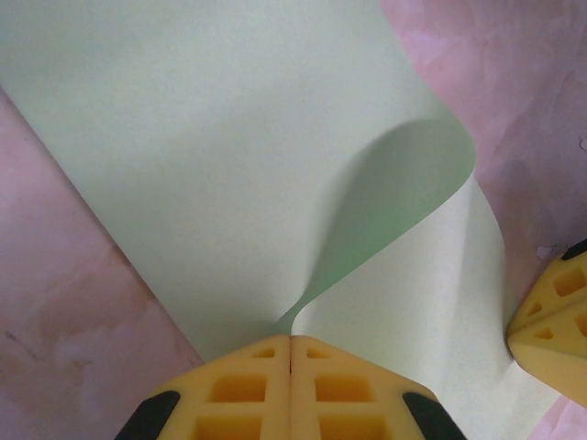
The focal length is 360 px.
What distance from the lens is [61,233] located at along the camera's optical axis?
76mm

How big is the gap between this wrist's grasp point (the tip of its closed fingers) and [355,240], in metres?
0.04

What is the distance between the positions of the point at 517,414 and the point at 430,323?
5.7 centimetres

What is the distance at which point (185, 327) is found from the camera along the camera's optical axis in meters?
0.09

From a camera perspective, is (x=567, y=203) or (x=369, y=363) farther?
(x=567, y=203)

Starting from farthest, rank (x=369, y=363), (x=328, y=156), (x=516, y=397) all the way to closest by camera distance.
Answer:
(x=516, y=397), (x=328, y=156), (x=369, y=363)

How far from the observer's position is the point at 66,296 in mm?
76

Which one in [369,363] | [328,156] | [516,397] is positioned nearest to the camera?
[369,363]

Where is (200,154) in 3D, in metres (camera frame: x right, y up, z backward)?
(-0.021, 0.017, -0.087)

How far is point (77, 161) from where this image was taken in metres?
0.08

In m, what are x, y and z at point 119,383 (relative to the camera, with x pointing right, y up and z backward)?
(-0.038, -0.036, -0.080)

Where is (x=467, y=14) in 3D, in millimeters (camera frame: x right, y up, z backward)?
(61, 71, -122)

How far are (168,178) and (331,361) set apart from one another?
5.5 cm

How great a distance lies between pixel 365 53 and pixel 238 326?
0.279 feet

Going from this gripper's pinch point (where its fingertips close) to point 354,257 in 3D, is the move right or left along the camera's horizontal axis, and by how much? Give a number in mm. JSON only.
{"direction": "right", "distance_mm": 18}

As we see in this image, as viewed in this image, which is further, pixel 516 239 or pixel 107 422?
pixel 516 239

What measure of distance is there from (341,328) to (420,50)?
0.09 metres

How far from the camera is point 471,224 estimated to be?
0.12 m

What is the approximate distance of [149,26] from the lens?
83 millimetres

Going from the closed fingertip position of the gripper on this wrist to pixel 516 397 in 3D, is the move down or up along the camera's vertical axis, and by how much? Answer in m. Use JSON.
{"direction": "down", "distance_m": 0.029}

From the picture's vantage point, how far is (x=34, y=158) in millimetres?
74

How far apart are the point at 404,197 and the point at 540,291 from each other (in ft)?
0.21

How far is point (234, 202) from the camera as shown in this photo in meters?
0.09

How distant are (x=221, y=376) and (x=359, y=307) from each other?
4.7 cm

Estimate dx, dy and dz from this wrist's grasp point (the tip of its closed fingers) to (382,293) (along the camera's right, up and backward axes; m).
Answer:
(0.027, 0.013, -0.013)

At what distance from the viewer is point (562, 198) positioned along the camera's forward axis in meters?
0.14

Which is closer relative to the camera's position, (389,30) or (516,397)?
(389,30)
